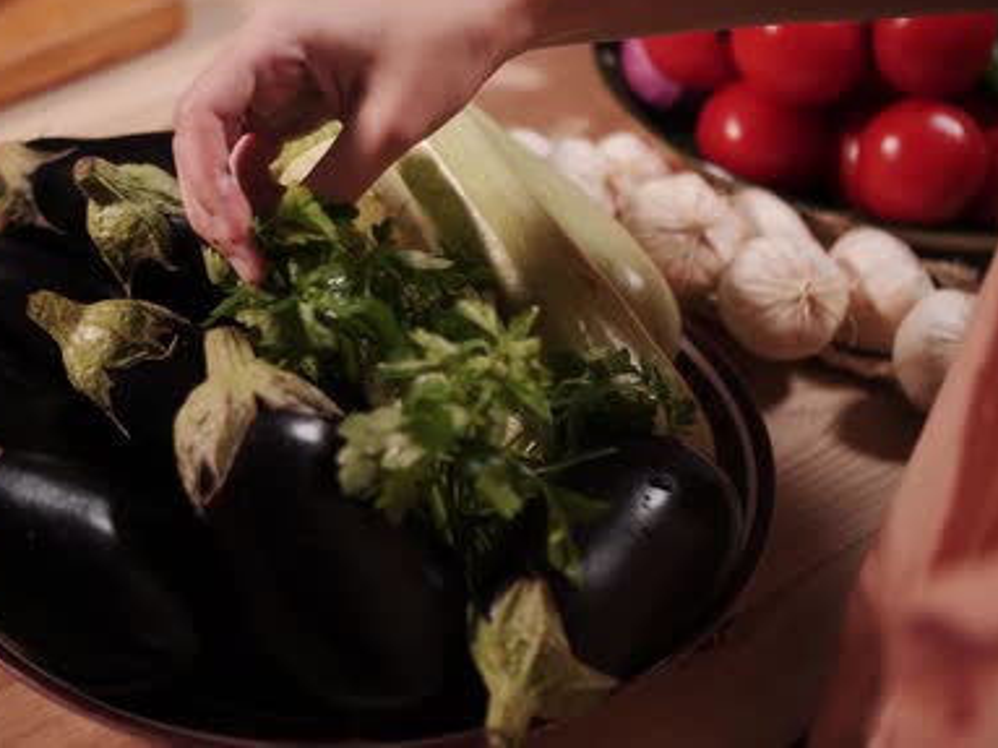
* **straight-line distance the dark ceramic bowl at (803, 204) to the eggplant at (32, 548):** 45.9 cm
* **the white garlic at (783, 298) width (real):** 5.2 cm
* **the red tomato at (934, 53) to the white garlic at (783, 298) straight line:** 16.7 cm
